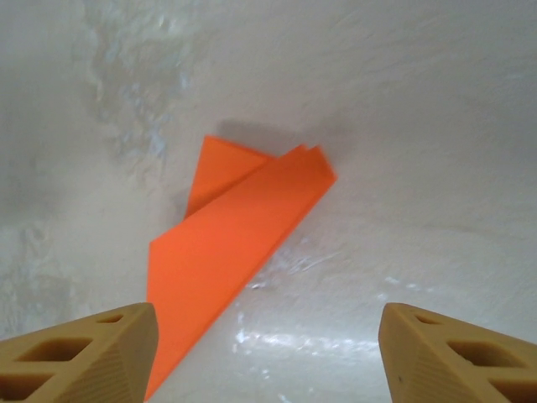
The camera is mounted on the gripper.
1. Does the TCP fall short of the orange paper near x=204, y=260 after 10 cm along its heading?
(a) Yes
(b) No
b
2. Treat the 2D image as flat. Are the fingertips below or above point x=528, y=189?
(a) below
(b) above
a
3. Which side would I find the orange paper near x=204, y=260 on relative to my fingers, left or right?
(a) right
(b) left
b
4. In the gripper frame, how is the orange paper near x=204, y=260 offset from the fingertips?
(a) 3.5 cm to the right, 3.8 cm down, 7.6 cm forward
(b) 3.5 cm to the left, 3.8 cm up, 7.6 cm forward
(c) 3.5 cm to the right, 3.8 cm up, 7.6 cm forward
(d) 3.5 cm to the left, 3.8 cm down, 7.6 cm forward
d
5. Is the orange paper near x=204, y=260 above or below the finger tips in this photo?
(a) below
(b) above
b
